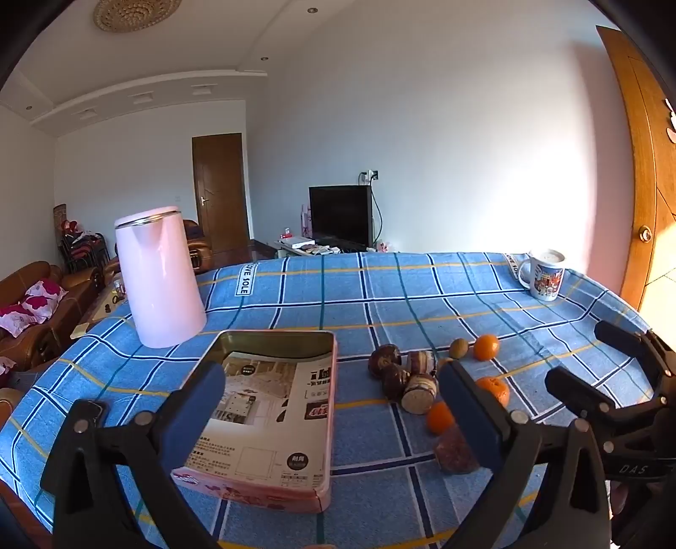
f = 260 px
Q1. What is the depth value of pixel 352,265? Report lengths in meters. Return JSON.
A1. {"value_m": 0.52}

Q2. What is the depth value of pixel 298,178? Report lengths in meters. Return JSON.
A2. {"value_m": 2.65}

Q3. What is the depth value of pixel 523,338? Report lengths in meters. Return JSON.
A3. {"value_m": 0.31}

